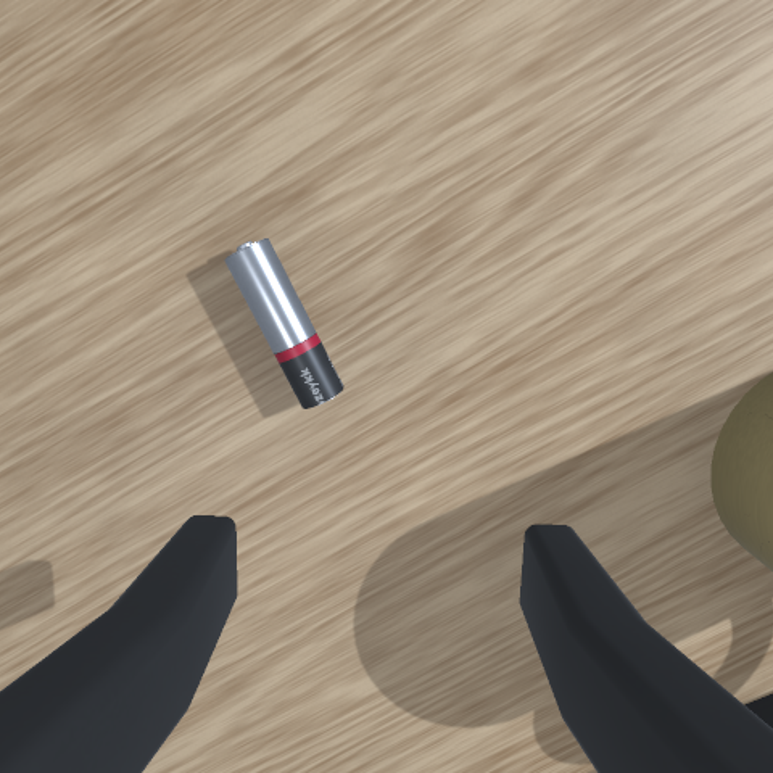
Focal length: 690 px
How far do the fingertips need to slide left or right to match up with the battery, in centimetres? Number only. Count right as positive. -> -2.8
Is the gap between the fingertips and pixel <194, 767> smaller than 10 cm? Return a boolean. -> False
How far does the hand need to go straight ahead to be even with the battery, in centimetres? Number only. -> 9.1
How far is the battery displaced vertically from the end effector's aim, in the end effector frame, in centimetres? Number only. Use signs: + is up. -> +3.0
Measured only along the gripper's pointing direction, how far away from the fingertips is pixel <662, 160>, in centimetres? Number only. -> 10.9
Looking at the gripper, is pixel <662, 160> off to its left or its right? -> right
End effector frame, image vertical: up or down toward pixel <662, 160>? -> up
